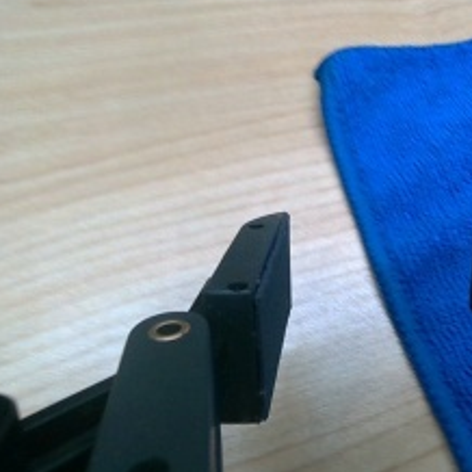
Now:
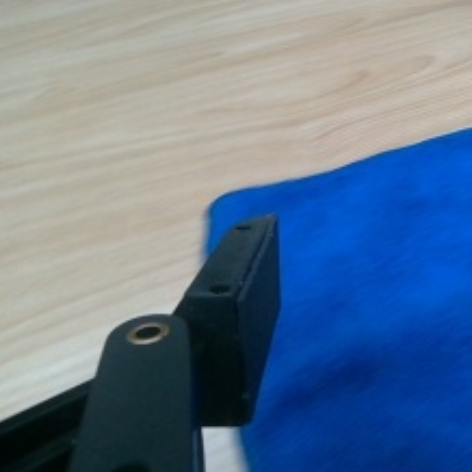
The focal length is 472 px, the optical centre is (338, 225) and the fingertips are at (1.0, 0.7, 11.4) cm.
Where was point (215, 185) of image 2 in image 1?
[319, 46]
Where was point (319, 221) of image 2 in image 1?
[438, 92]
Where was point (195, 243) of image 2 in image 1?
[307, 99]
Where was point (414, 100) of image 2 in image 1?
out of view
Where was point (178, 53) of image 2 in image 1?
out of view
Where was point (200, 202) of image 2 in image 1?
[306, 60]
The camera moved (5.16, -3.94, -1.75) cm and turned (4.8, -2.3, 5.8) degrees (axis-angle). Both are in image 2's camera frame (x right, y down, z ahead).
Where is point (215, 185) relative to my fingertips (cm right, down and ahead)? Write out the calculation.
In image 1: (319, 46)
Lens distortion: small
Corrected for the turn = (319, 46) rotated by (-4.8, 2.3, -5.8) degrees = (323, 92)
Disparity in x = 323 − 215 = 108 px
Pixels from centre = 323 − 338 = -15 px
Depth = (focal length × move right − pixels from centre × move ahead) ÷ disparity = (472 × 5.16 − (-15) × (-1.75)) ÷ 108 = (2435.52 − 26.25) ÷ 108 = 2409.27 ÷ 108 = 22.3 cm
Right of the camera = (x − centre x) × depth ÷ focal length = (215 − 338) × 22.3 ÷ 472 = -5.8 cm
Down from the camera = (y − centre y) × depth ÷ focal length = (185 − 225) × 22.3 ÷ 472 = -1.9 cm
From the fingertips = (right, down, depth) − fingertips = (-5.8, -1.9, 22.3) − (1.0, 0.7, 11.4) = (-6.8, -2.6, 10.9) cm
Between the fingers? no
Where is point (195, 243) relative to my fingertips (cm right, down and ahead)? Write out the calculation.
In image 1: (307, 99)
Lens distortion: small
Corrected for the turn = (307, 99) rotated by (-4.8, 2.3, -5.8) degrees = (316, 143)
Disparity in x = 316 − 195 = 121 px
Pixels from centre = 316 − 338 = -22 px
Depth = (focal length × move right − pixels from centre × move ahead) ÷ disparity = (472 × 5.16 − (-22) × (-1.75)) ÷ 121 = (2435.52 − 38.5) ÷ 121 = 2397.02 ÷ 121 = 19.8 cm
Right of the camera = (x − centre x) × depth ÷ focal length = (195 − 338) × 19.8 ÷ 472 = -6.0 cm
Down from the camera = (y − centre y) × depth ÷ focal length = (243 − 225) × 19.8 ÷ 472 = 0.8 cm
From the fingertips = (right, down, depth) − fingertips = (-6.0, 0.8, 19.8) − (1.0, 0.7, 11.4) = (-7.0, 0.1, 8.4) cm
Between the fingers? no
